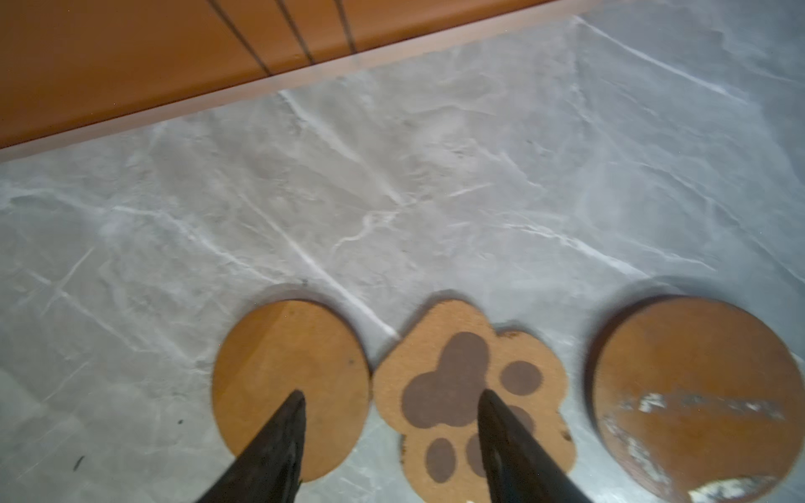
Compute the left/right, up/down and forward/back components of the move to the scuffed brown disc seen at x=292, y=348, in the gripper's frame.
Move 65mm left, 54mm down and 80mm forward.
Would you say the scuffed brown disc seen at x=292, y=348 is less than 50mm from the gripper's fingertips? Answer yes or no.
no
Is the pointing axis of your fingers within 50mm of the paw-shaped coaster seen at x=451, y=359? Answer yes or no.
no
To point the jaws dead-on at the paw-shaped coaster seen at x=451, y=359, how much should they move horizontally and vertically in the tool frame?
It's 39mm right and 53mm down in the gripper's frame.
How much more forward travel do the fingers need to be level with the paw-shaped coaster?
Estimated 69mm.
